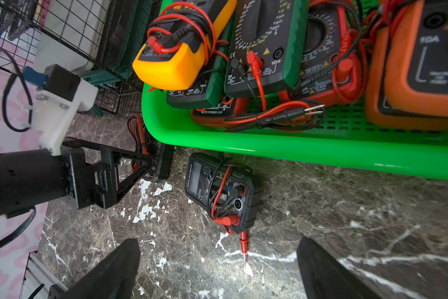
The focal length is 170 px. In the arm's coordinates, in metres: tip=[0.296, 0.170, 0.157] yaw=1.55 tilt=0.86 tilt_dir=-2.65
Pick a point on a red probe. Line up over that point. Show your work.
Red probe: at (243, 242)
Going straight down, the gripper lands at: (273, 221)
Error right in the image ≈ -0.038 m
Error up in the image ≈ -0.026 m
Image right, in the arm's axes = (cos(yaw), sin(yaw)) = (cos(1.55), sin(1.55)) = (0.021, 1.000)
Image up, in the arm's axes = (-sin(yaw), cos(yaw)) = (-1.000, 0.021)
Move = error right * image right + error up * image up = -0.038 * (0.021, 1.000) + (-0.026) * (-1.000, 0.021) = (0.025, -0.039) m
New position = tip + move = (0.296, 0.170) + (0.025, -0.039) = (0.321, 0.131) m
Length of the move = sqrt(0.025^2 + (-0.039)^2) = 0.046 m
Lined up already (within 0.02 m)? 0.046 >= 0.02, so no
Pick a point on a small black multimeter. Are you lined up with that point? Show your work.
Small black multimeter: at (221, 188)
Going straight down, the gripper lands at: (273, 221)
Error right in the image ≈ -0.045 m
Error up in the image ≈ 0.036 m
Image right, in the arm's axes = (cos(yaw), sin(yaw)) = (cos(1.55), sin(1.55)) = (0.021, 1.000)
Image up, in the arm's axes = (-sin(yaw), cos(yaw)) = (-1.000, 0.021)
Move = error right * image right + error up * image up = -0.045 * (0.021, 1.000) + 0.036 * (-1.000, 0.021) = (-0.037, -0.044) m
New position = tip + move = (0.296, 0.170) + (-0.037, -0.044) = (0.259, 0.126) m
Length of the move = sqrt((-0.037)^2 + (-0.044)^2) = 0.057 m
Lined up (within 0.02 m)? 0.057 >= 0.02, so no
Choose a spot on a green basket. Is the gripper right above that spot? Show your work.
Green basket: at (291, 149)
Going straight down, the gripper lands at: (273, 221)
Error right in the image ≈ 0.039 m
Error up in the image ≈ 0.060 m
Image right, in the arm's axes = (cos(yaw), sin(yaw)) = (cos(1.55), sin(1.55)) = (0.021, 1.000)
Image up, in the arm's axes = (-sin(yaw), cos(yaw)) = (-1.000, 0.021)
Move = error right * image right + error up * image up = 0.039 * (0.021, 1.000) + 0.060 * (-1.000, 0.021) = (-0.059, 0.040) m
New position = tip + move = (0.296, 0.170) + (-0.059, 0.040) = (0.237, 0.210) m
Length of the move = sqrt((-0.059)^2 + 0.040^2) = 0.071 m
Lined up (within 0.02 m)? 0.071 >= 0.02, so no
